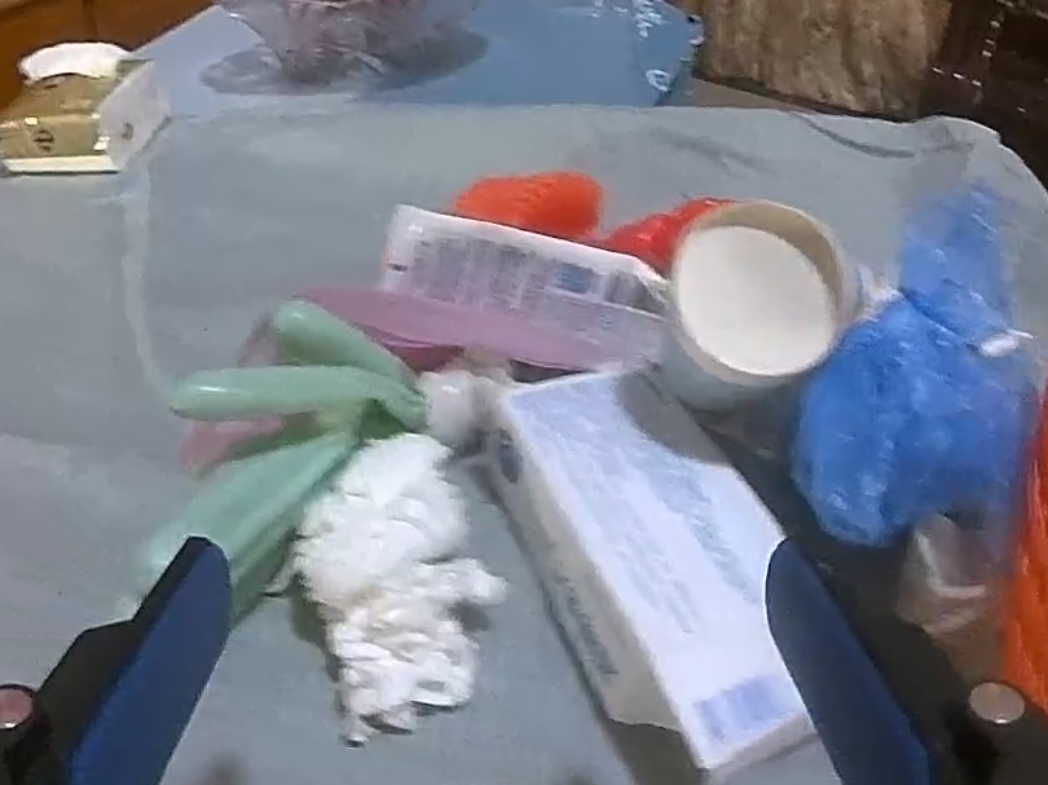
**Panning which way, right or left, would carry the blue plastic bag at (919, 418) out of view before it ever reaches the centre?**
left

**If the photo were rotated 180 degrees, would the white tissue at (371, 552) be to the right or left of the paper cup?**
right

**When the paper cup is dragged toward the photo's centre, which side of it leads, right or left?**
left

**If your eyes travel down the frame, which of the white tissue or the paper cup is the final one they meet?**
the white tissue

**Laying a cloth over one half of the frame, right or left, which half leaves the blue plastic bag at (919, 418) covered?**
right

